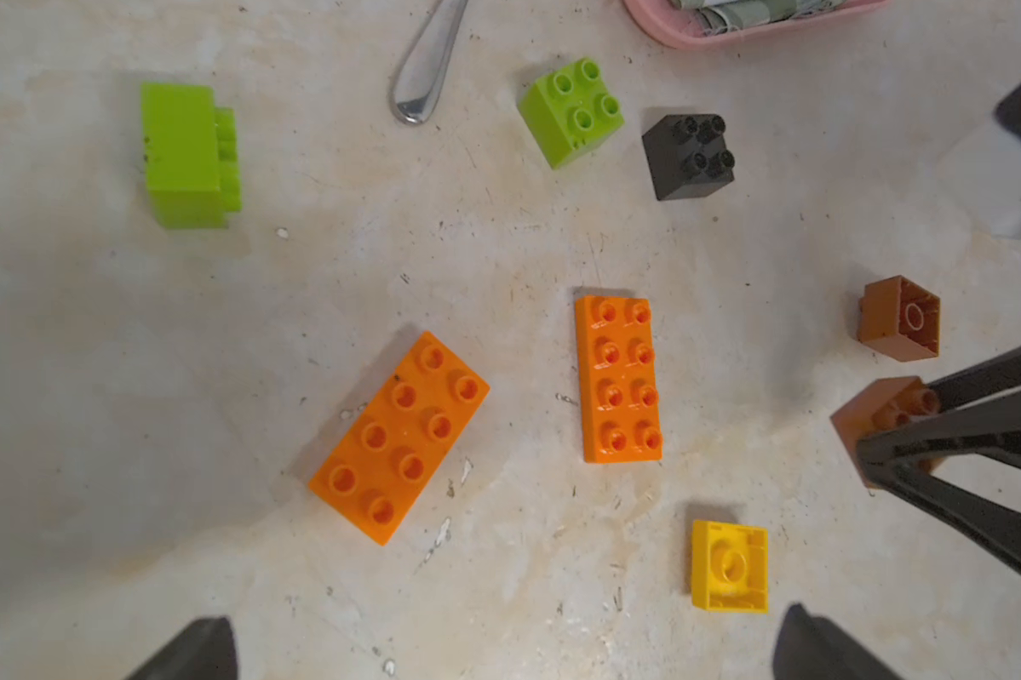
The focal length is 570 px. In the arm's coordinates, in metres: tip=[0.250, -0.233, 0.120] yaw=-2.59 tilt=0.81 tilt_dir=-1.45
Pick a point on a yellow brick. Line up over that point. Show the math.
Yellow brick: at (730, 567)
Where the gripper would land: (364, 551)
Error right in the picture: about 0.147 m
Error up in the picture: about -0.012 m
Picture right, in the arm's axes = (cos(yaw), sin(yaw)) = (cos(-2.59), sin(-2.59)) = (-0.852, -0.524)
Picture up, in the arm's axes = (-sin(yaw), cos(yaw)) = (0.524, -0.852)
Move = error right * picture right + error up * picture up = 0.147 * (-0.852, -0.524) + (-0.012) * (0.524, -0.852) = (-0.132, -0.067) m
Goal = tip + move = (0.250, -0.233) + (-0.132, -0.067) = (0.118, -0.300) m
Distance to move = sqrt((-0.132)^2 + (-0.067)^2) = 0.148 m
Lined up before moving (within 0.02 m)? 0.148 >= 0.02, so no
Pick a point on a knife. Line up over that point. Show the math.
Knife: at (453, 9)
Where the gripper would land: (364, 551)
Error right in the picture: about 0.025 m
Error up in the picture: about 0.202 m
Picture right, in the arm's axes = (cos(yaw), sin(yaw)) = (cos(-2.59), sin(-2.59)) = (-0.852, -0.524)
Picture up, in the arm's axes = (-sin(yaw), cos(yaw)) = (0.524, -0.852)
Move = error right * picture right + error up * picture up = 0.025 * (-0.852, -0.524) + 0.202 * (0.524, -0.852) = (0.085, -0.185) m
Goal = tip + move = (0.250, -0.233) + (0.085, -0.185) = (0.335, -0.418) m
Distance to move = sqrt(0.085^2 + (-0.185)^2) = 0.204 m
Lined up before moving (within 0.02 m)? 0.204 >= 0.02, so no
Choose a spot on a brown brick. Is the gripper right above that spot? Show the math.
Brown brick: at (897, 317)
Where the gripper would land: (364, 551)
Error right in the picture: about 0.247 m
Error up in the picture: about 0.092 m
Picture right, in the arm's axes = (cos(yaw), sin(yaw)) = (cos(-2.59), sin(-2.59)) = (-0.852, -0.524)
Picture up, in the arm's axes = (-sin(yaw), cos(yaw)) = (0.524, -0.852)
Move = error right * picture right + error up * picture up = 0.247 * (-0.852, -0.524) + 0.092 * (0.524, -0.852) = (-0.162, -0.208) m
Goal = tip + move = (0.250, -0.233) + (-0.162, -0.208) = (0.088, -0.441) m
Distance to move = sqrt((-0.162)^2 + (-0.208)^2) = 0.264 m
Lined up (within 0.02 m)? 0.264 >= 0.02, so no
